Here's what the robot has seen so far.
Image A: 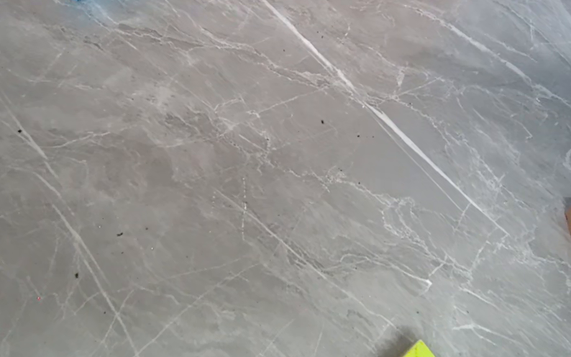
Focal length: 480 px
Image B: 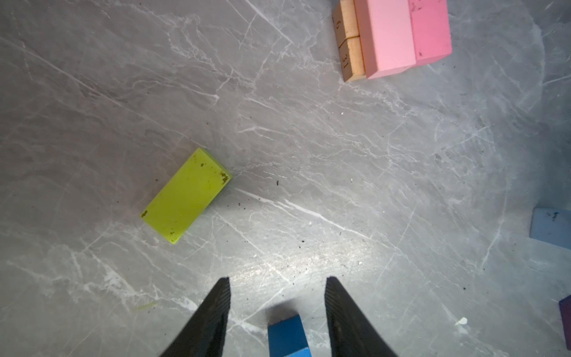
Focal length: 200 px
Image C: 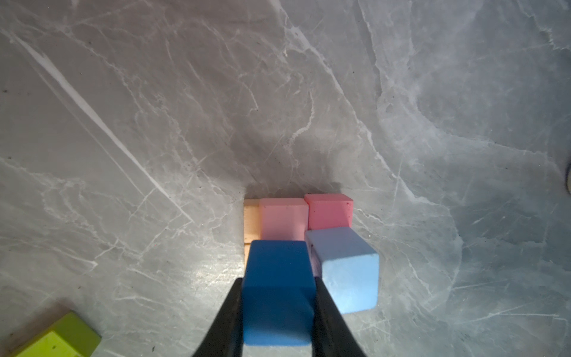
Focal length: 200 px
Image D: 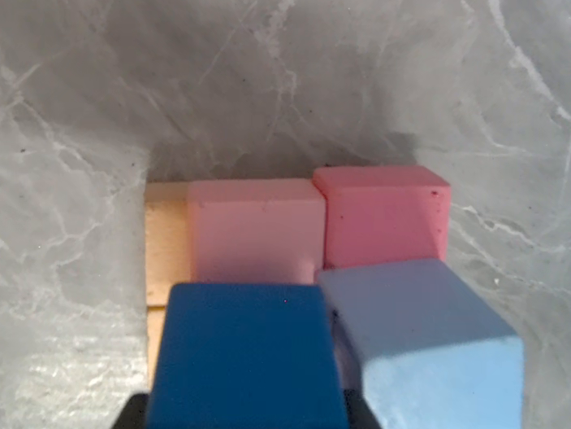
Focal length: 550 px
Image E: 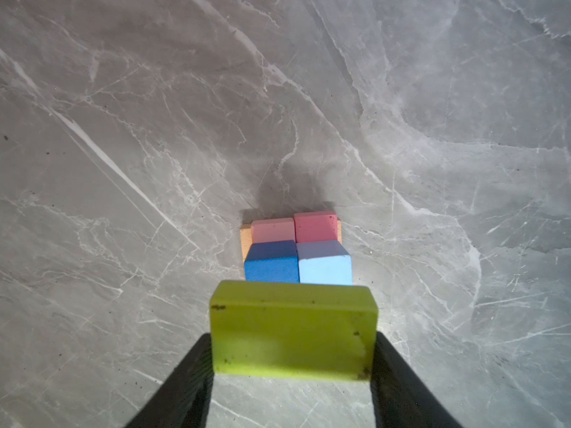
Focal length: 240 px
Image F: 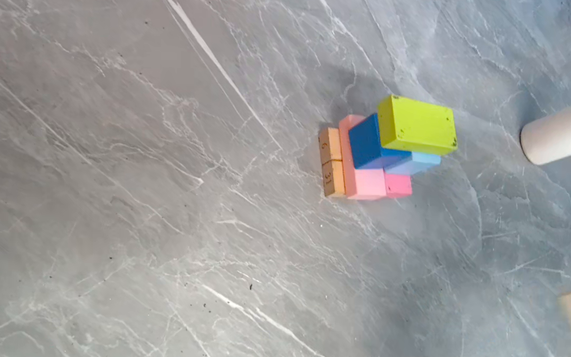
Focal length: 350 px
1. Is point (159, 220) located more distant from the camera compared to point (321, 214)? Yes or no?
No
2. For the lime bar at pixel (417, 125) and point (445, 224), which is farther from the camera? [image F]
Point (445, 224)
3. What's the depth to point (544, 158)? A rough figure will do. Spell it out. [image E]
Seven inches
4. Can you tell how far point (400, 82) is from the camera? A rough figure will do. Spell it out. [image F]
Fourteen inches
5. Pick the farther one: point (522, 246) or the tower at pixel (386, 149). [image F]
Point (522, 246)
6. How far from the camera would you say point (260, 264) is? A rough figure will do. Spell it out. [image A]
Twelve inches
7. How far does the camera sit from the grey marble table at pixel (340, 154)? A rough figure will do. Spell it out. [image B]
Seven inches
